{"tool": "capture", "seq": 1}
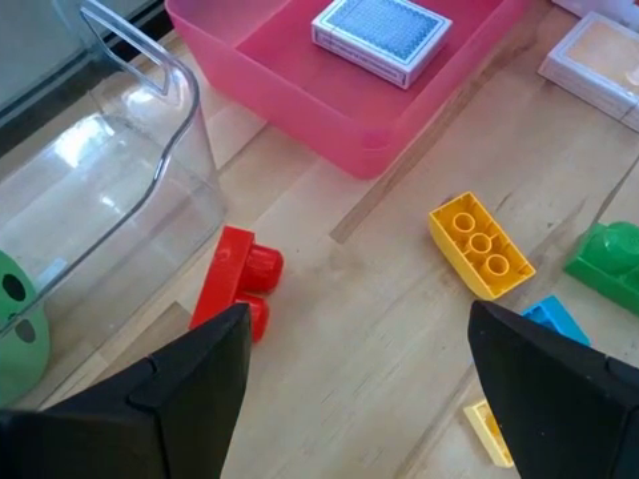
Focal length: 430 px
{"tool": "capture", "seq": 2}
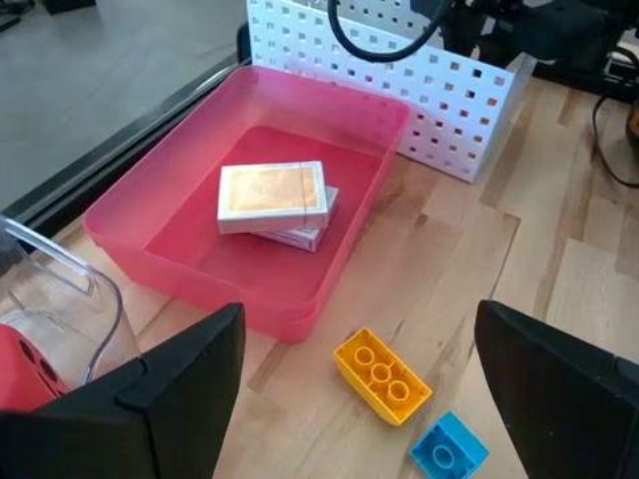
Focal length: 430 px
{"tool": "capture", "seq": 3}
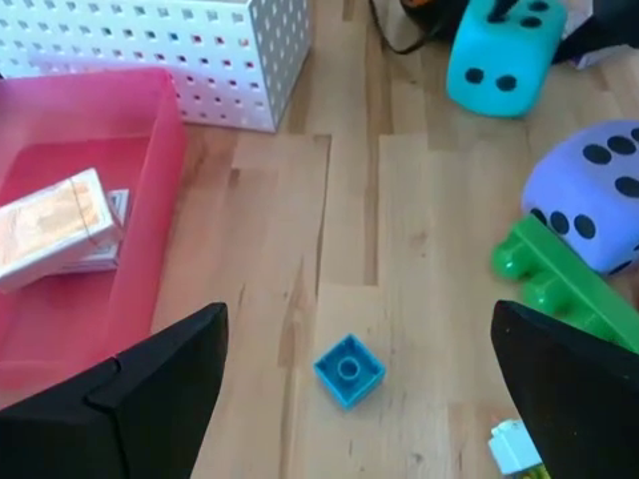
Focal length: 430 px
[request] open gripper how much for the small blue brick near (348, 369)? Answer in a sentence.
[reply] The small blue brick near (348, 369) has a width of 3.5 centimetres.
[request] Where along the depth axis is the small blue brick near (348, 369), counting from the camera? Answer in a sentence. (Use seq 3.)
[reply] The camera depth at the small blue brick near (348, 369) is 26.9 centimetres.
